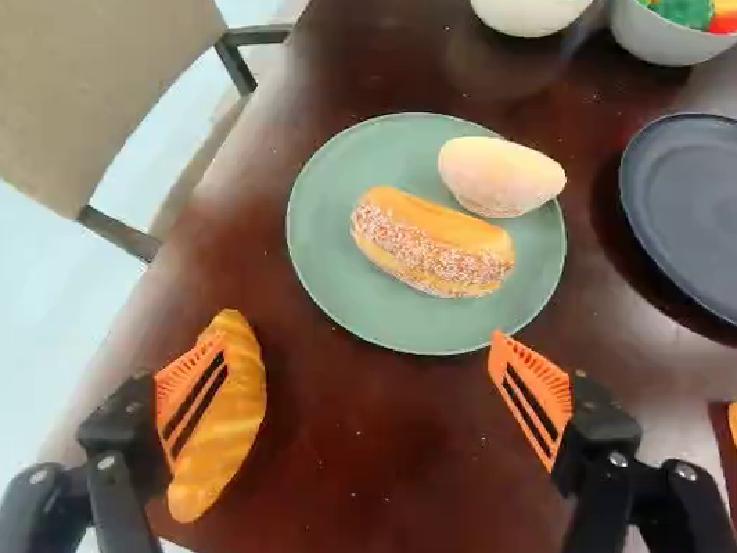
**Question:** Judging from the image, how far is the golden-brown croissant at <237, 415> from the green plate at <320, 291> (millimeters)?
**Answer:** roughly 114 mm

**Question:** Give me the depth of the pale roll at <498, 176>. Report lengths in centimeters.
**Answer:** I'd say 28.9 cm.

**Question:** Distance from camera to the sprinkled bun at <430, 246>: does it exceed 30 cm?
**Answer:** no

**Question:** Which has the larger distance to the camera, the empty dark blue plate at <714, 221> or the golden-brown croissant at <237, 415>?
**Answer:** The empty dark blue plate, it's more distant.

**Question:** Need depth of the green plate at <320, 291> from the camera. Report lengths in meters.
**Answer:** I'd estimate 0.286 m.

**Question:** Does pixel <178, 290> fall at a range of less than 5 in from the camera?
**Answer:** no

